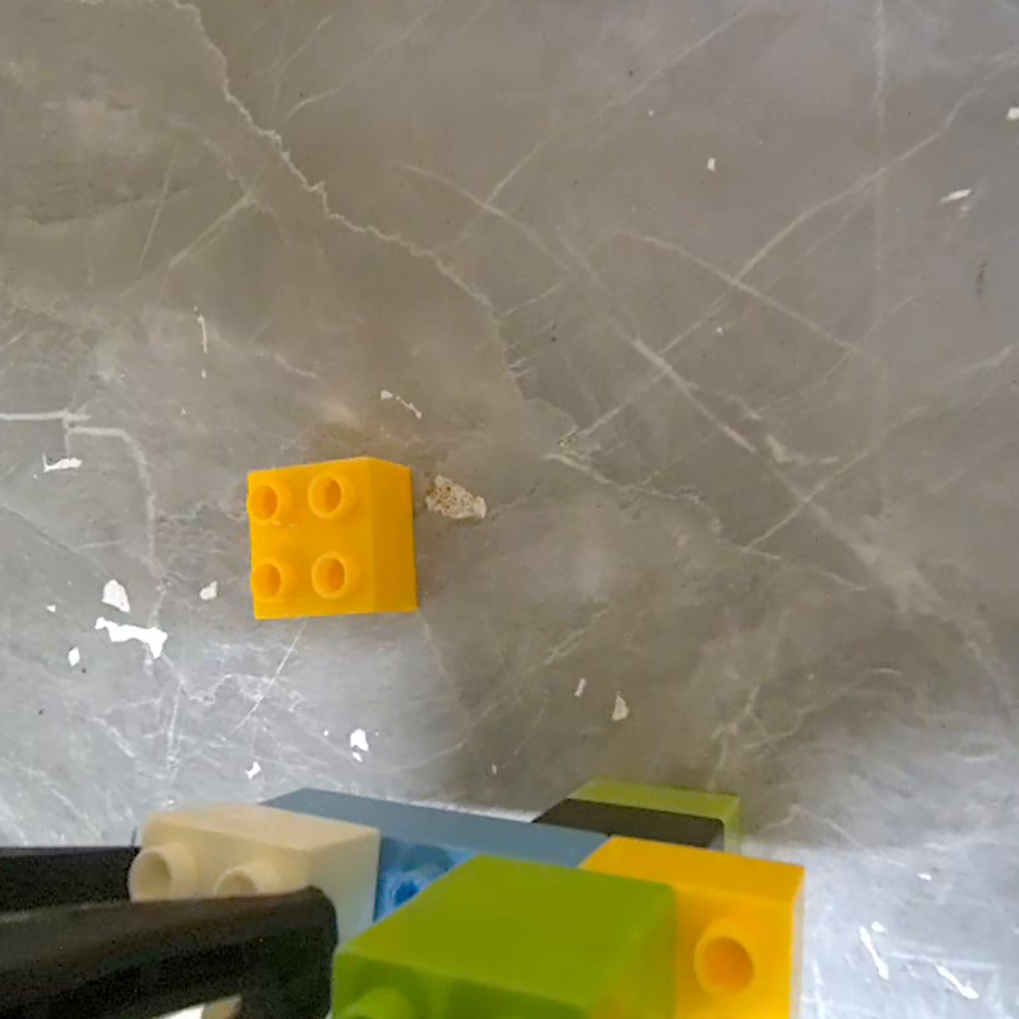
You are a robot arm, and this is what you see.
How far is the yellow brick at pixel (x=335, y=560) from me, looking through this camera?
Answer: Maybe 17.7 centimetres.
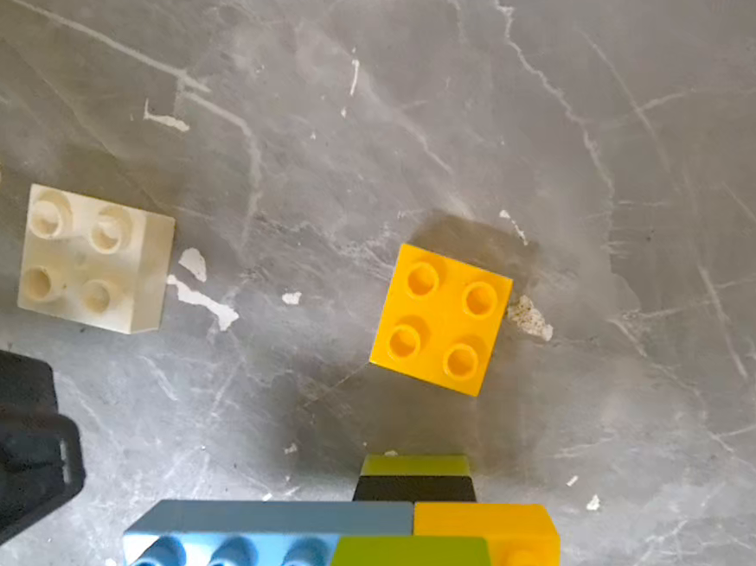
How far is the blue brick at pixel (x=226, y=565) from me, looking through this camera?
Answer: Maybe 12.9 centimetres.
